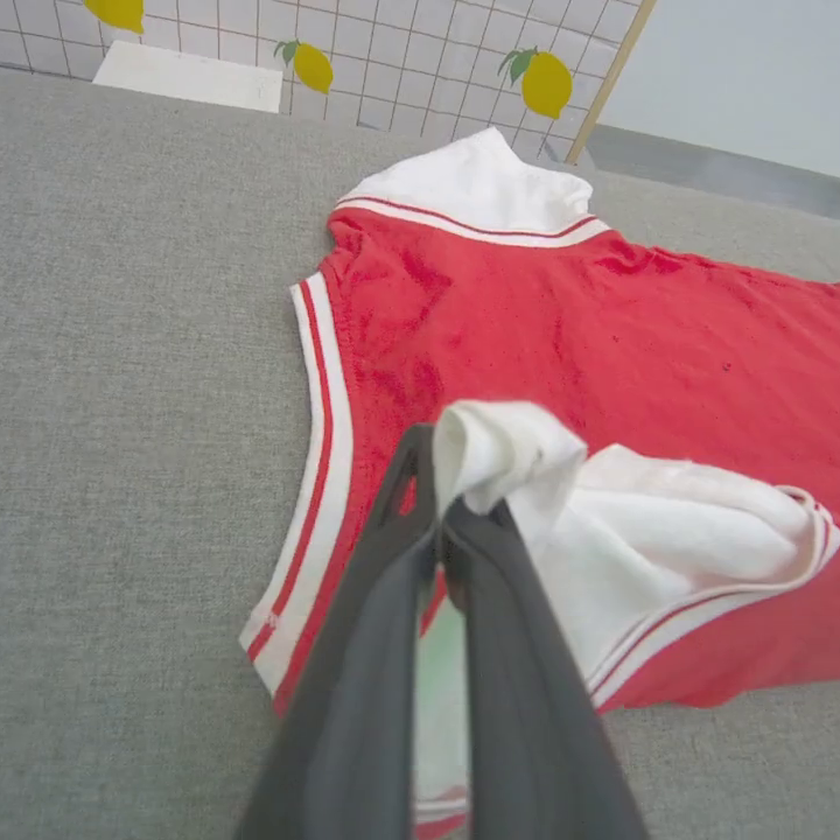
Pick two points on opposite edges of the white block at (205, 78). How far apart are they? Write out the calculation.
Actual size ≈ 22.4 cm
Edge pixels: (103, 61), (281, 91)
Apparent size = √((281 - 103)² + (91 - 61)²) = 181 px
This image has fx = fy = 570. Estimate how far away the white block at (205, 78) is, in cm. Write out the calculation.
Distance from the camera = focal length · actual size / apparent size = 570 · 22.4 / 181 = 70.5 cm
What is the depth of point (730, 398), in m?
0.283
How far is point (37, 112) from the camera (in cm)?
29.9
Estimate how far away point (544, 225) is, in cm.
32.9
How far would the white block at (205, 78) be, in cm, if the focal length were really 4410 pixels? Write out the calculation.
Distance from the camera = focal length · actual size / apparent size = 4410 · 22.4 / 181 = 545.8 cm
